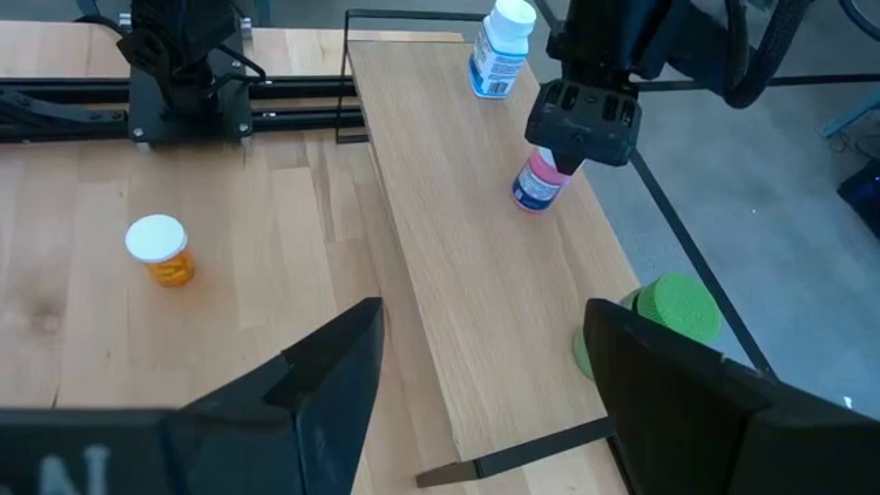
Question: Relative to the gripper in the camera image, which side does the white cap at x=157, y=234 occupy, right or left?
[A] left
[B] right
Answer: [A] left

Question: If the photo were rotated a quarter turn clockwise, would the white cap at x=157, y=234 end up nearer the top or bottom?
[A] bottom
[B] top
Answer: [B] top

